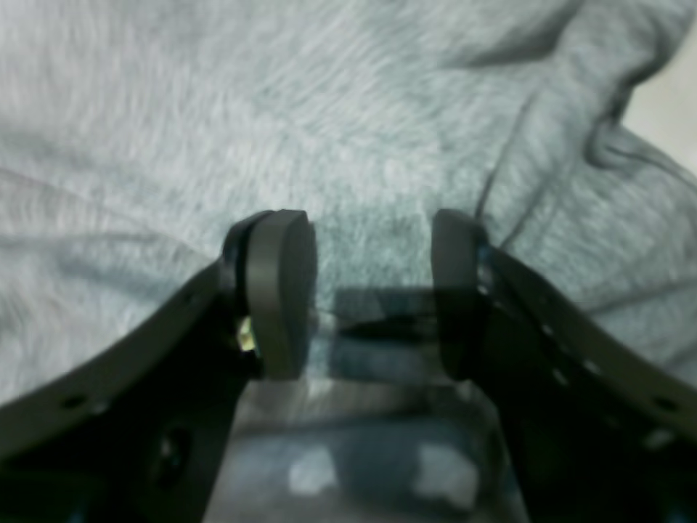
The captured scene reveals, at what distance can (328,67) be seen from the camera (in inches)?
4.33

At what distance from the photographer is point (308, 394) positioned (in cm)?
11.3

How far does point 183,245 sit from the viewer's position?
0.399 feet

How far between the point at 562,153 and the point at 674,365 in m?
0.063

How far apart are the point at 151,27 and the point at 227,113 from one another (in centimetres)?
3.2

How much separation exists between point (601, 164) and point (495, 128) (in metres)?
0.030

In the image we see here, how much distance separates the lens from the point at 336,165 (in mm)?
111

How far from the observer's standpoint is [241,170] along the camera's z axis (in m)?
0.117

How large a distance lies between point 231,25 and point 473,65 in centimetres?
6.8

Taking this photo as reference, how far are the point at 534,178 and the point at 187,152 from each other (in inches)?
3.80

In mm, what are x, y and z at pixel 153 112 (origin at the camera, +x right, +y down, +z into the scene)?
(-55, -43, 121)

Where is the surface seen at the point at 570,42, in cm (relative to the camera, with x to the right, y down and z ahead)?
(5.7, -5.7, 9.7)

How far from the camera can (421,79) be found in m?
0.105

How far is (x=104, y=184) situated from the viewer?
0.407 feet

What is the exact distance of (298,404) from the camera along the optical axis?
0.114m

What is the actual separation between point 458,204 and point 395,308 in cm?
3.3

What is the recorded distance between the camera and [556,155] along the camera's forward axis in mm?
98

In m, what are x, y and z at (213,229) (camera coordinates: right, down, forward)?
(-0.038, -0.009, 0.119)
